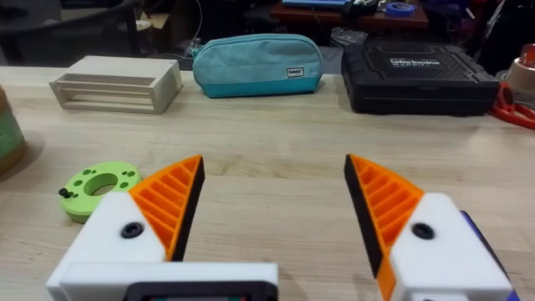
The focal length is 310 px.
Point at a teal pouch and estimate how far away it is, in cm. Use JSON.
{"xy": [260, 62], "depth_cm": 54.4}
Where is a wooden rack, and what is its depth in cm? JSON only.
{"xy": [117, 82], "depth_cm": 53.2}
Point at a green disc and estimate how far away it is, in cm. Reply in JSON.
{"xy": [95, 186], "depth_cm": 38.1}
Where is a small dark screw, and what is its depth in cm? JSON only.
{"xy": [62, 194], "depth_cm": 34.3}
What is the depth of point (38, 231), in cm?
33.8
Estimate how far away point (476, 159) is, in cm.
42.8
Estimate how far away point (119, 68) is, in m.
0.547
